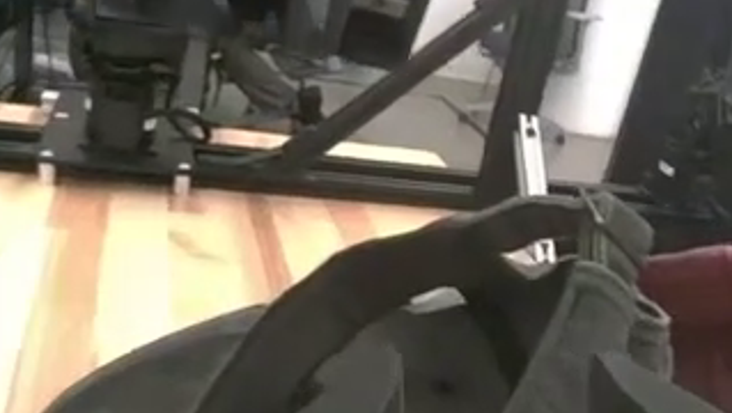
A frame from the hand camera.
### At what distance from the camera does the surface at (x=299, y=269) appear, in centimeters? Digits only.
57.6

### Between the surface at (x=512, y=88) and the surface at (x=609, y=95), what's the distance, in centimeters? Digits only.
310.8

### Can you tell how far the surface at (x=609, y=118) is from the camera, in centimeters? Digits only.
364.2

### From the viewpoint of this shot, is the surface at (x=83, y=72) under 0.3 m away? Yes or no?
No.

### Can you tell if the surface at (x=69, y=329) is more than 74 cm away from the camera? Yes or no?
No.

